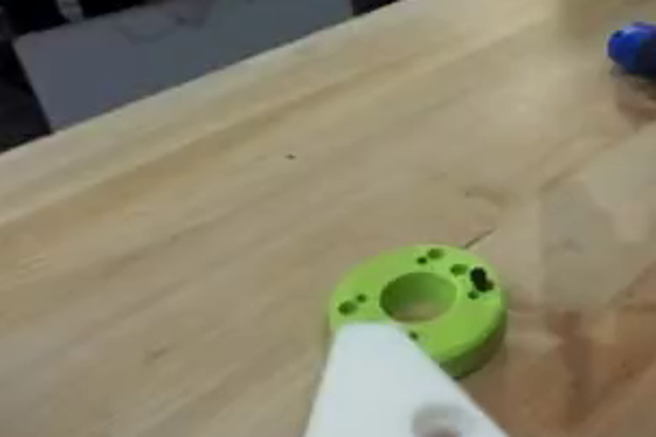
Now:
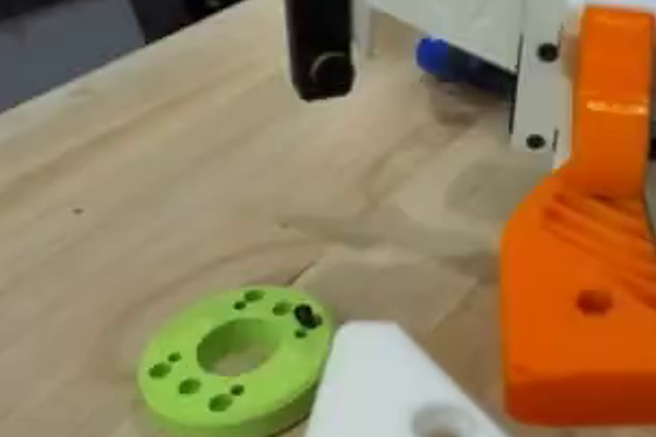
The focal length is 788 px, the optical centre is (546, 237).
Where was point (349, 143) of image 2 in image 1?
[536, 124]
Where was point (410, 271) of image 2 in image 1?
[580, 251]
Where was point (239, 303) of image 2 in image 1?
[421, 259]
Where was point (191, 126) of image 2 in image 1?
[395, 91]
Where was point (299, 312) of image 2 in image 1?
[474, 275]
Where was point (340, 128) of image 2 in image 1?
[529, 107]
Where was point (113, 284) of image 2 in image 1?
[316, 225]
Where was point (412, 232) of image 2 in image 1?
[586, 215]
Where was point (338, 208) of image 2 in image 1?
[519, 183]
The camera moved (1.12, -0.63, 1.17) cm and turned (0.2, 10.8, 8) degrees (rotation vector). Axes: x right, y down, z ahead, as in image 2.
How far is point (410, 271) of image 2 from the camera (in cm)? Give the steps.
Same point in image 1: (580, 251)
Lens distortion: small
Corrected for the turn = (580, 251) rotated by (-0.2, -10.8, -8) degrees = (433, 259)
Disparity in x = 433 - 410 = 23 px
Pixels from centre = 433 - 546 = -113 px
Depth = (focal length * move right - pixels from centre * move ahead) / disparity = (788 * 1.12 - (-113) * 1.17) / 23 = (882.56 - (-132.21)) / 23 = 1014.77 / 23 = 44.1 cm
